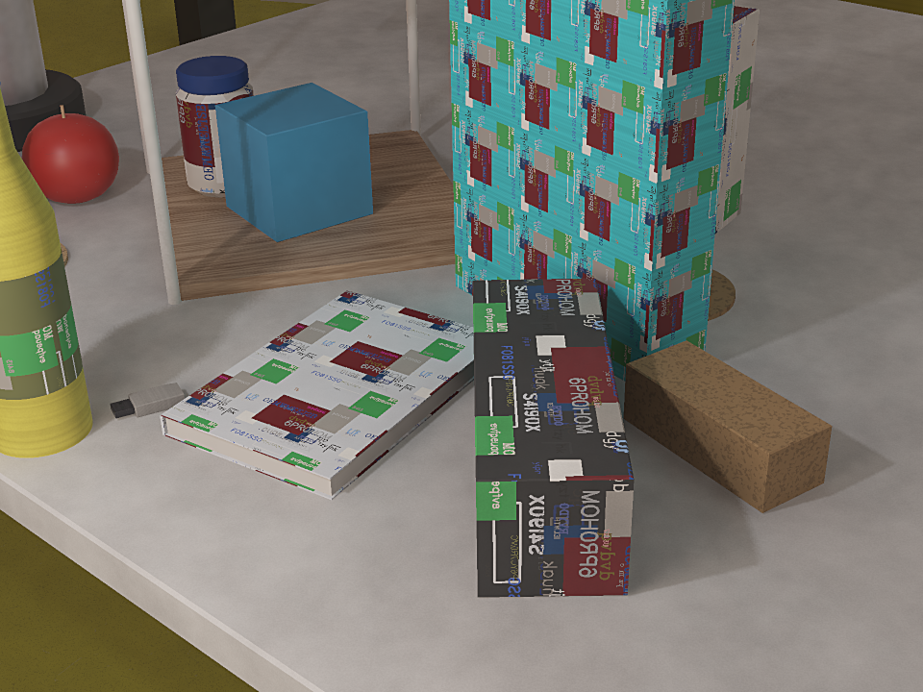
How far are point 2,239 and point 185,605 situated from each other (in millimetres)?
218

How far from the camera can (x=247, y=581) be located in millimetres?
683

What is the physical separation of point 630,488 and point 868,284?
1.296ft

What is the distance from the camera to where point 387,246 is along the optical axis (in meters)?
0.99

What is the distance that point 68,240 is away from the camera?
1.04 metres

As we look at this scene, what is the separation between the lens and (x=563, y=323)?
764 mm

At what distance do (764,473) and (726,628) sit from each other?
100mm

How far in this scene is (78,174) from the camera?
41.86 inches

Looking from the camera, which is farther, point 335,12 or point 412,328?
point 335,12

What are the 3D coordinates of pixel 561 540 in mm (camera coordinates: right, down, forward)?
(49, 94, 651)

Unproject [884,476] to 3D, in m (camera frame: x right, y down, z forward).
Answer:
(0.236, 0.073, 0.752)

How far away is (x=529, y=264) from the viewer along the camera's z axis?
34.76 inches

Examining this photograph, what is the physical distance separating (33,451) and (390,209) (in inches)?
14.67

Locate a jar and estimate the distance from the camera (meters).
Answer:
[200,115], 1.038 meters

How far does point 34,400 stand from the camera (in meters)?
0.77

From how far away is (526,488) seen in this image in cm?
63.5

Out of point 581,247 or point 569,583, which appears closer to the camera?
point 569,583

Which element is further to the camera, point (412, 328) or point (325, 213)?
point (325, 213)
